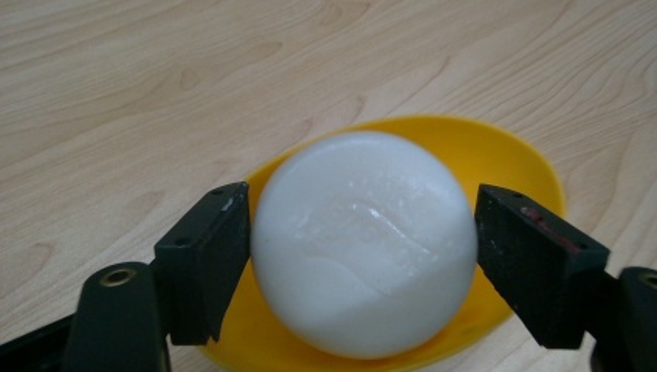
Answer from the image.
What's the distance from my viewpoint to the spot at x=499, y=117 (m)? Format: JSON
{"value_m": 0.191}

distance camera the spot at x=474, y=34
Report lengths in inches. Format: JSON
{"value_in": 8.5}

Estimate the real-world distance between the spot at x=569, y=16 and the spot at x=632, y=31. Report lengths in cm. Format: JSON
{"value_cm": 4.2}

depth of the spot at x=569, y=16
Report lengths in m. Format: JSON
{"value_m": 0.228}

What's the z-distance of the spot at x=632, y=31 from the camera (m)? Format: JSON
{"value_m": 0.225}

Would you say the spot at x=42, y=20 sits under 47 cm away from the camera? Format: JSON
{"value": true}

